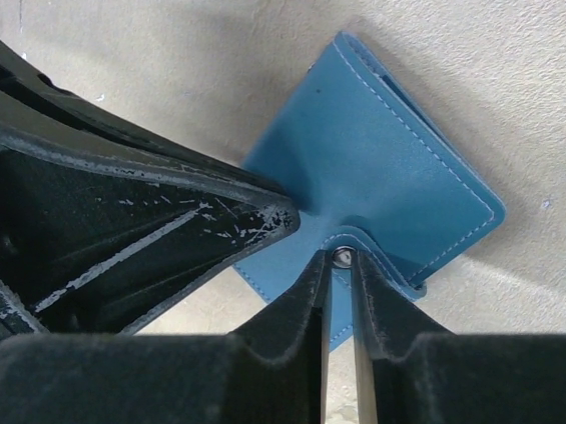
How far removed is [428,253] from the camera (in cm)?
13.6

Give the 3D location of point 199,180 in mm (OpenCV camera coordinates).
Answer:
(-23, -9, 129)

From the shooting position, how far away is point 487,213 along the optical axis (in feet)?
0.396

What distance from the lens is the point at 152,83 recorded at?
0.199m

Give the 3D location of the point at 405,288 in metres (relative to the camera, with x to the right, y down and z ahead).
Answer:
(0.042, 0.026, 0.145)

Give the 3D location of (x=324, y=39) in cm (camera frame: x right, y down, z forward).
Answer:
(1.4, -5.9, 14.7)

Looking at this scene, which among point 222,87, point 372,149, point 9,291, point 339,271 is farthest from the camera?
point 222,87

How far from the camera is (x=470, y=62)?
0.124 metres

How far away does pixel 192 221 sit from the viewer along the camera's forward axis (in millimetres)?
135

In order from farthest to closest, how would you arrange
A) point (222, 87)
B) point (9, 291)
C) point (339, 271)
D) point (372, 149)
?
point (222, 87)
point (339, 271)
point (372, 149)
point (9, 291)

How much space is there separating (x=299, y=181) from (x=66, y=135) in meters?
0.073

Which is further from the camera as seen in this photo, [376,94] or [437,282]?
[437,282]

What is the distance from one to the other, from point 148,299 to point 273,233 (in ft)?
0.142

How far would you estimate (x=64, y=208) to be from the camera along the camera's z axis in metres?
0.119

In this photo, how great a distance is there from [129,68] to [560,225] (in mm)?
185

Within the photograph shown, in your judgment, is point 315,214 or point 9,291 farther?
point 315,214

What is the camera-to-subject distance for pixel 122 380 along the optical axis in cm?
3.4

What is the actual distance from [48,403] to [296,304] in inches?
2.54

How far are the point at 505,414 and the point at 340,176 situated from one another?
0.391 ft

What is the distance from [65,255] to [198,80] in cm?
9.1

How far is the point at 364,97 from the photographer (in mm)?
129

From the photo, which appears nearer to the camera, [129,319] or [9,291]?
[9,291]

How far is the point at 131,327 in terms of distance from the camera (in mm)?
136
